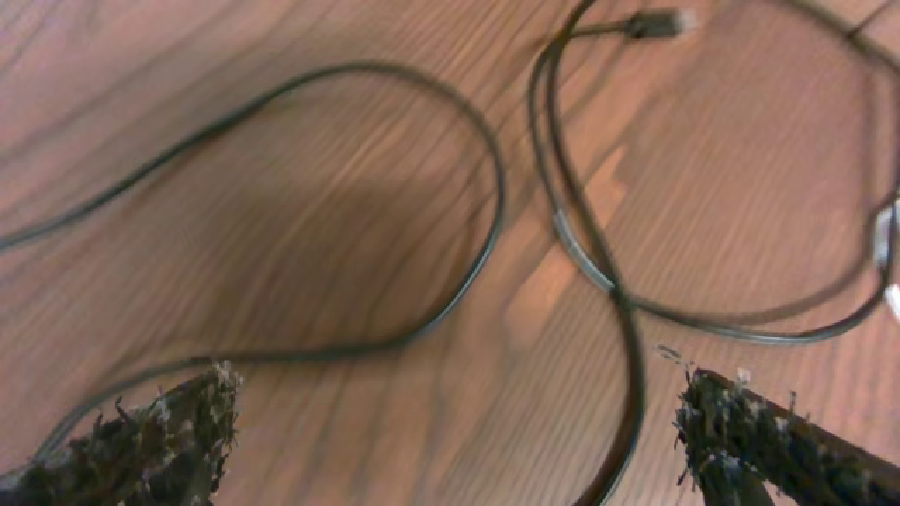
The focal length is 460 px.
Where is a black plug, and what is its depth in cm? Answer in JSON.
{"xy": [661, 23], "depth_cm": 26.6}
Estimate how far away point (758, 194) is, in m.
0.23
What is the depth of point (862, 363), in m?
0.21
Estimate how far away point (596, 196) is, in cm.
22.9
